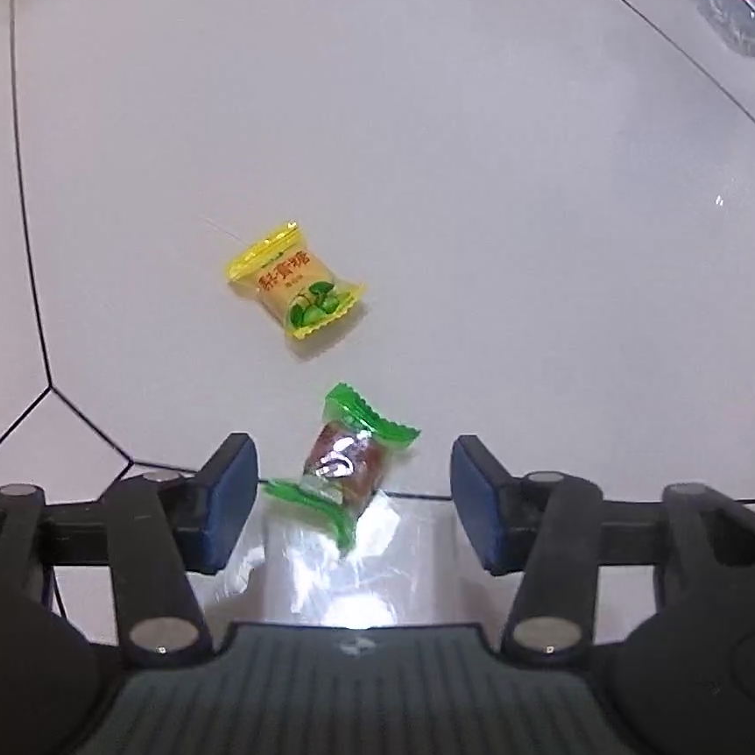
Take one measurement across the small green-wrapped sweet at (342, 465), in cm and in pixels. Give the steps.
Real size ≈ 3.5 cm
Opposite edges: (312, 508), (379, 415)
Size in pixels = √((379 − 312)² + (508 − 415)²) = 115 px
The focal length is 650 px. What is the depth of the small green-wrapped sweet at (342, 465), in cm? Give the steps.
Distance = focal length × real size / size in pixels = 650 × 3.5 / 115 = 19.8 cm
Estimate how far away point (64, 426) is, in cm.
20.8
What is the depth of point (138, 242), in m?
0.253
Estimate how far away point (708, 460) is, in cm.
20.4
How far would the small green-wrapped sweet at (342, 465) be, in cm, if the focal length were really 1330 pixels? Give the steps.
Distance = focal length × real size / size in pixels = 1330 × 3.5 / 115 = 40.5 cm
